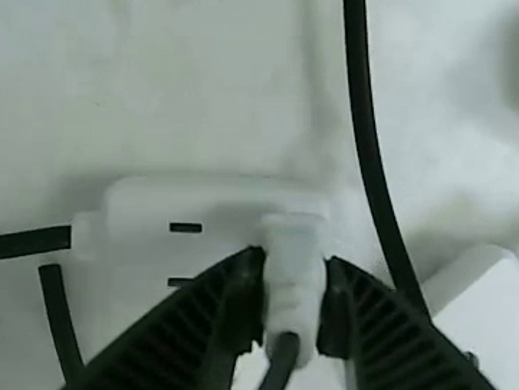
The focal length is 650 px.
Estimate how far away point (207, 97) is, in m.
0.16
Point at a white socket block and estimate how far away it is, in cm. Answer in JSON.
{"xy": [157, 219], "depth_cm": 15.0}
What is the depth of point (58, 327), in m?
0.15
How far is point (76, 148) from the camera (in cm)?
15.7
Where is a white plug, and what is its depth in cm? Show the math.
Pixel: (291, 248)
Opposite edges: (265, 290), (324, 289)
Apparent size = sqrt((324 - 265)^2 + (290 - 289)^2) = 59 px
Actual size ≈ 1.1 cm
Depth = focal length * actual size / apparent size = 650 * 1.1 / 59 = 12.1 cm
